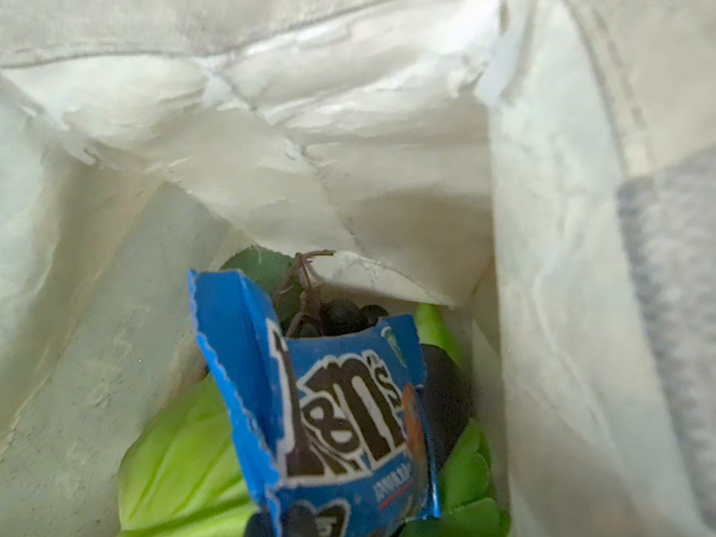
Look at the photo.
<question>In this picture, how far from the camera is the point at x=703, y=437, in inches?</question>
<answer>3 in</answer>
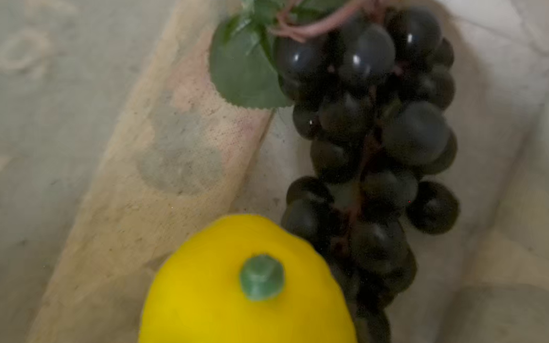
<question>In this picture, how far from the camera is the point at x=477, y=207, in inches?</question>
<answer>6 in</answer>
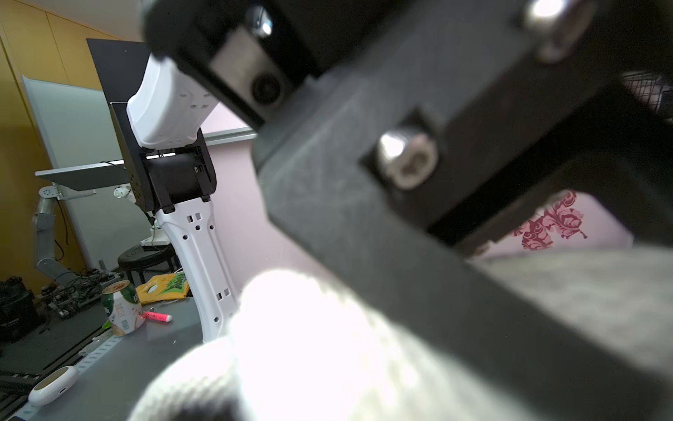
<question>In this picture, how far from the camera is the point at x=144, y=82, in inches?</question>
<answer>10 in</answer>
